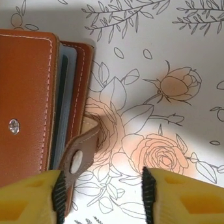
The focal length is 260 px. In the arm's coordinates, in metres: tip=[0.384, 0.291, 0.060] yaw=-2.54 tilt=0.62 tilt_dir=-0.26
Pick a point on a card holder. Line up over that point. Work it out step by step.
Card holder: at (14, 104)
Where the gripper would land: (138, 152)
Offset right in the image: about -0.062 m
Offset up in the image: about 0.027 m
Image right, in the arm's axes = (cos(yaw), sin(yaw)) = (cos(-2.54), sin(-2.54)) = (-0.824, -0.566)
Image up, in the arm's axes = (-sin(yaw), cos(yaw)) = (0.566, -0.824)
Move = offset right * image right + offset up * image up = -0.062 * (-0.824, -0.566) + 0.027 * (0.566, -0.824) = (0.066, 0.013) m
New position = tip + move = (0.384, 0.291) + (0.066, 0.013) = (0.450, 0.304) m
Length of the move = sqrt(0.066^2 + 0.013^2) = 0.067 m
Lined up before moving (within 0.02 m)? 0.067 >= 0.02, so no
